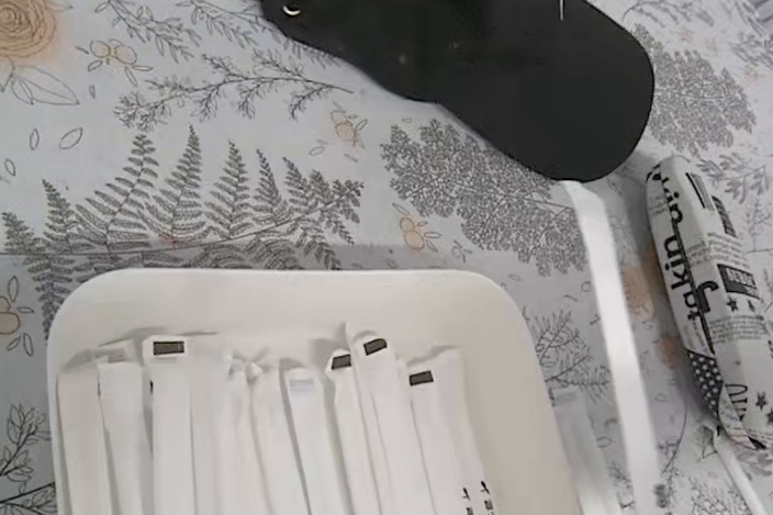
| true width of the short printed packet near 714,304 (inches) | 2 |
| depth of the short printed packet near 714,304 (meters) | 0.39 |
